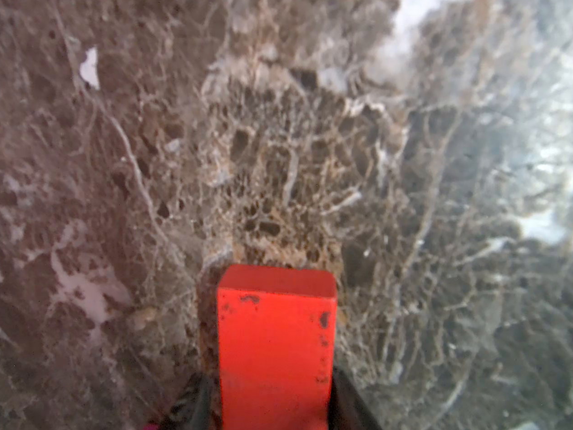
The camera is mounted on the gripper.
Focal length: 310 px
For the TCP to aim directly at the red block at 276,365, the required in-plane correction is 0.3 cm right and 2.1 cm up.
